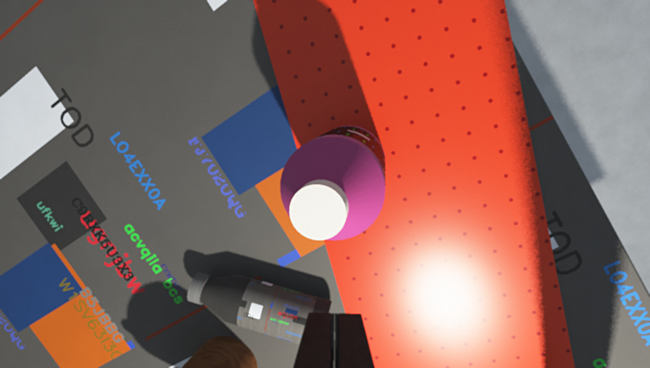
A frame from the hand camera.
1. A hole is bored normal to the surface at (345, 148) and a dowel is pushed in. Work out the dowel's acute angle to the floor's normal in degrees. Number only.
58
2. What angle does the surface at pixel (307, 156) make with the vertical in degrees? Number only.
32
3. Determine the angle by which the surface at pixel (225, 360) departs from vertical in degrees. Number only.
5
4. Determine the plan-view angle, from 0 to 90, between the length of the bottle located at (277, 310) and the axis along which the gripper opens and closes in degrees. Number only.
12
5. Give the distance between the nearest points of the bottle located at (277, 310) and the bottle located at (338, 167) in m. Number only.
0.10
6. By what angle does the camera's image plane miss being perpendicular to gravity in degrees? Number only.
15
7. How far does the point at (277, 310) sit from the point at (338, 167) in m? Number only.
0.20
